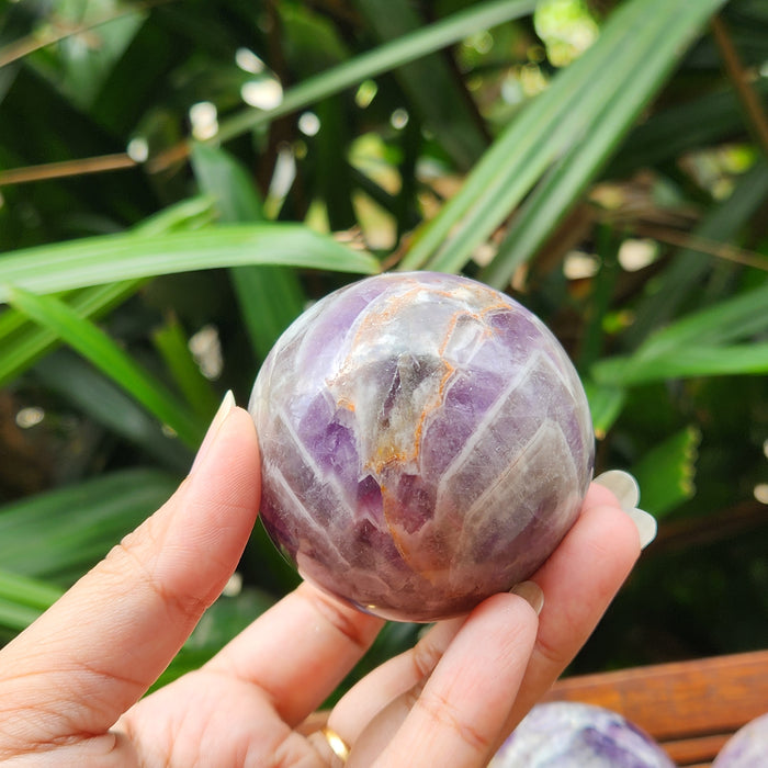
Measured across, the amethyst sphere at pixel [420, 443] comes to six centimetres.
